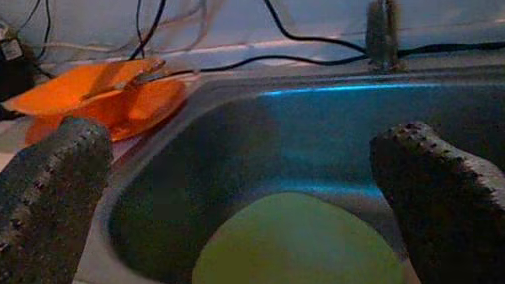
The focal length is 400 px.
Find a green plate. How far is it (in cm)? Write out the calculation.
Position in the image: (300, 258)
Opposite edges: (213, 235), (402, 278)
Apparent size = sqrt((402 - 213)^2 + (278 - 235)^2) = 194 px
True size: about 22.7 cm
Distance from the camera = focal length * true size / apparent size = 400 * 22.7 / 194 = 46.8 cm
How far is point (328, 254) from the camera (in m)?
0.464
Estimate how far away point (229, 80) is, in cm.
61.1
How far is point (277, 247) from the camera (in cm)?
49.0
